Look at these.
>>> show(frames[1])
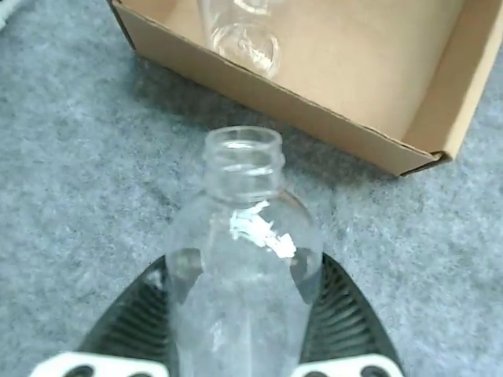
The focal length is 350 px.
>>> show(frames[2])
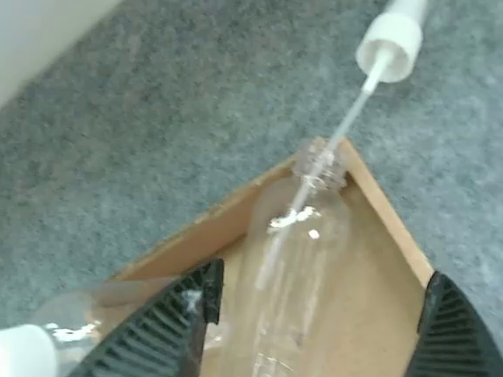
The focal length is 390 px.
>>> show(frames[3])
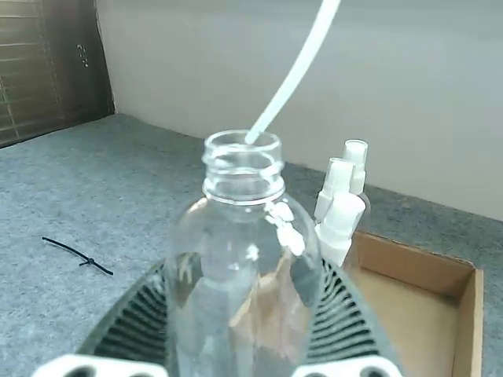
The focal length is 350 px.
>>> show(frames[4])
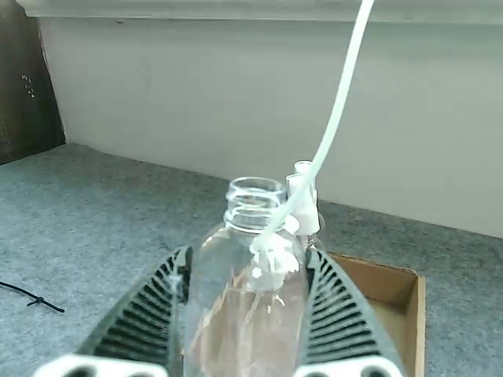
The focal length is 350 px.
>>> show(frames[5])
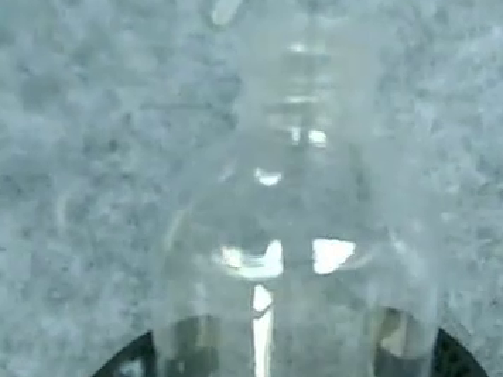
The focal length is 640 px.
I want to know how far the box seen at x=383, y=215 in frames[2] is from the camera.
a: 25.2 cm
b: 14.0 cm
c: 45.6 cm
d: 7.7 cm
b: 14.0 cm
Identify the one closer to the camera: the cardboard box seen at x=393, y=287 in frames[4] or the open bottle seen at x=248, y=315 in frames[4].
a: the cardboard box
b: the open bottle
b: the open bottle
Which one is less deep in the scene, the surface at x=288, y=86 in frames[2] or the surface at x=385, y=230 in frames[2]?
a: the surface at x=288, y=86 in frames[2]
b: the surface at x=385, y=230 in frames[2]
b: the surface at x=385, y=230 in frames[2]
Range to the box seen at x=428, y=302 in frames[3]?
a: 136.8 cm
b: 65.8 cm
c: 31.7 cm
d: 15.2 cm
c: 31.7 cm
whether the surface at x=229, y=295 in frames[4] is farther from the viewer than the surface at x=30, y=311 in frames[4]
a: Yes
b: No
b: No
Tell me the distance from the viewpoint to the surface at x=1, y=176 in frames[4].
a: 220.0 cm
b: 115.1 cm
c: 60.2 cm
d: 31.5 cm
c: 60.2 cm
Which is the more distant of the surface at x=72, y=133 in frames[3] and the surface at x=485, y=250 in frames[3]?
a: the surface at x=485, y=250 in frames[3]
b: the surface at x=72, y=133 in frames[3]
b: the surface at x=72, y=133 in frames[3]
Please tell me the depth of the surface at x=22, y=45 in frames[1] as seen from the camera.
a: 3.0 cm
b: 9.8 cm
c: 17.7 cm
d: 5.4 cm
c: 17.7 cm
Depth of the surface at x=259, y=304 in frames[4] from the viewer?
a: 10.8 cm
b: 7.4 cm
a: 10.8 cm
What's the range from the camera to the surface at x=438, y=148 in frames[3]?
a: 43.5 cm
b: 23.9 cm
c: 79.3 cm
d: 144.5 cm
a: 43.5 cm
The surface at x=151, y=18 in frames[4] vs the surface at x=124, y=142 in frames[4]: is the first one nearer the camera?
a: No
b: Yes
b: Yes
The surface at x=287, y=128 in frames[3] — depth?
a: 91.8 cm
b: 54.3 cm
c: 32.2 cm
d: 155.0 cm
b: 54.3 cm
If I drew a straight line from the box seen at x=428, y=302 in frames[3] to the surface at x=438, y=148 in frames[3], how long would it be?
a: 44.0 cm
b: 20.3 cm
b: 20.3 cm
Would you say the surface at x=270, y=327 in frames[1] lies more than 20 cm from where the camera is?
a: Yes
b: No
b: No
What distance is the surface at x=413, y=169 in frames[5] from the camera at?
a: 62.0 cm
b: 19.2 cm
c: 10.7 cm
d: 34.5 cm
c: 10.7 cm
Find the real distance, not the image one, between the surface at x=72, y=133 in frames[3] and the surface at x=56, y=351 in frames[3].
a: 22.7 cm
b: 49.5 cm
b: 49.5 cm
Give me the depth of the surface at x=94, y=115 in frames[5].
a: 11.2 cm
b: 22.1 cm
a: 11.2 cm
